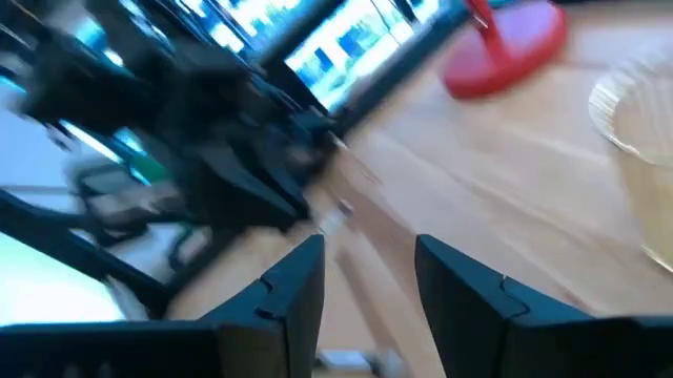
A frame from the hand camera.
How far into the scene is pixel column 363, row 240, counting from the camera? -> Depth: 0.375m.
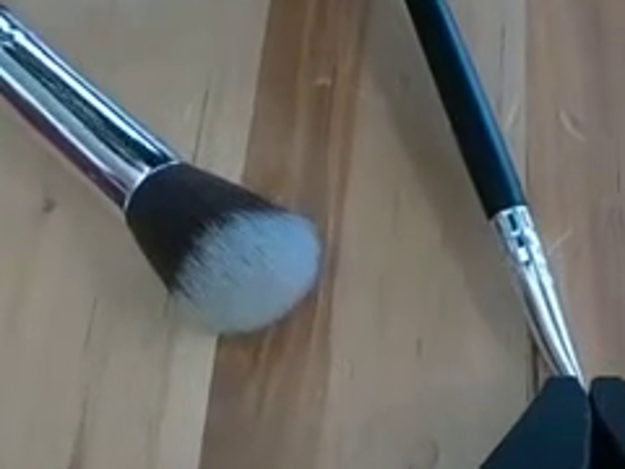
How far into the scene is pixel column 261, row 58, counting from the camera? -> Depth: 0.137m.
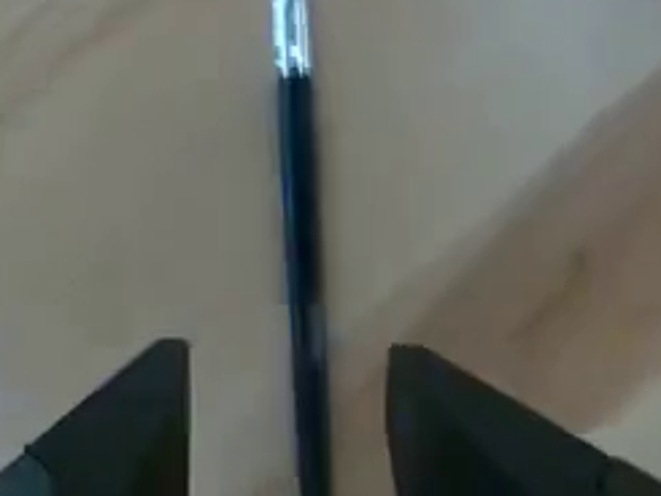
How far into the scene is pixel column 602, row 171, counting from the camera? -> Depth: 0.158m.
